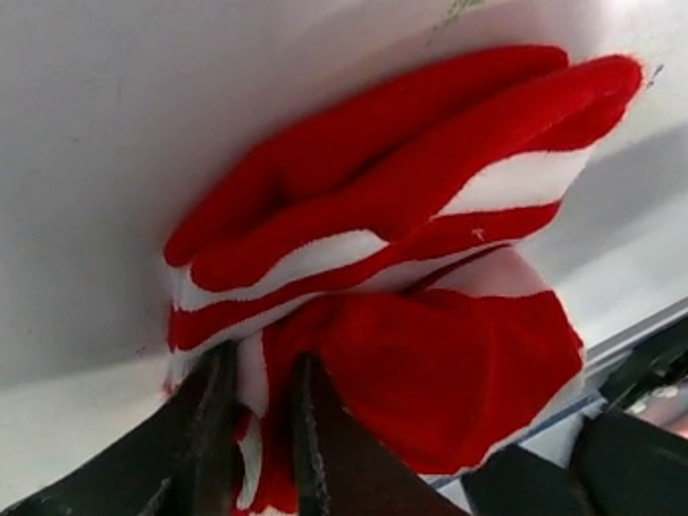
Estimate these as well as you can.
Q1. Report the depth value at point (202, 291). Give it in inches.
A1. 4.8 in

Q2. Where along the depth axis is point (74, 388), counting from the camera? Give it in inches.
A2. 5.4 in

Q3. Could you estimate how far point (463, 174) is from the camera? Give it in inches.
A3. 4.7 in

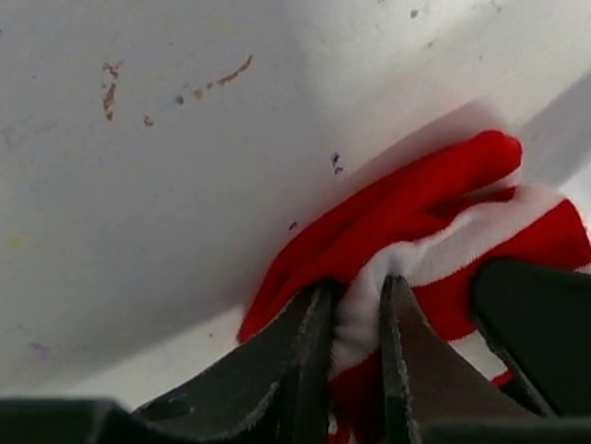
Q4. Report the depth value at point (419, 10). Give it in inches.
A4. 4.6 in

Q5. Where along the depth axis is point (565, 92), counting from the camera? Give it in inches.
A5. 6.7 in

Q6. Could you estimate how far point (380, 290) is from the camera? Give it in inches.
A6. 5.4 in

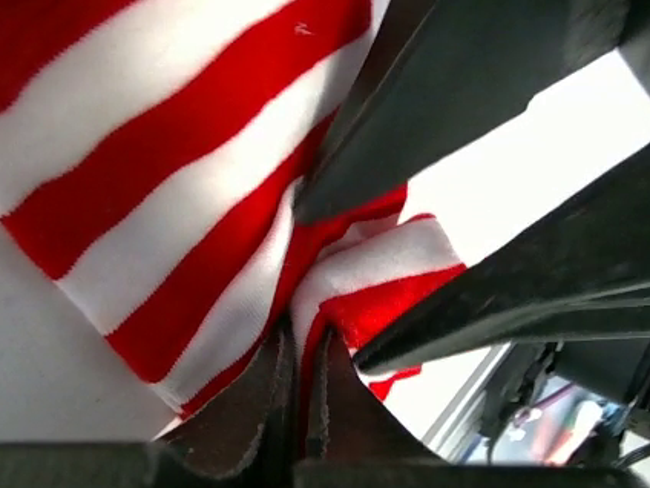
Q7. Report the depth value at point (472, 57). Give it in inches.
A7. 4.3 in

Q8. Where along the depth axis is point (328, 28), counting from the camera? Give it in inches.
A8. 4.6 in

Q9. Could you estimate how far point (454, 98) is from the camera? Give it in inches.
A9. 4.6 in

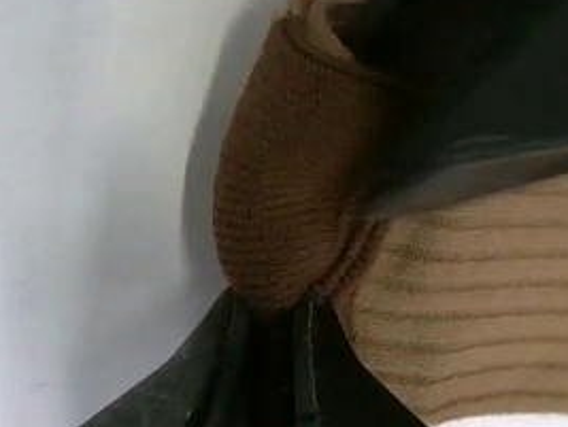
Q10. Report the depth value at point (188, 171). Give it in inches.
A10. 5.8 in

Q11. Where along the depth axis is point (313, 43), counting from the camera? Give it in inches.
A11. 4.9 in

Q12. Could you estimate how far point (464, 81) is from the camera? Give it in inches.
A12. 4.0 in

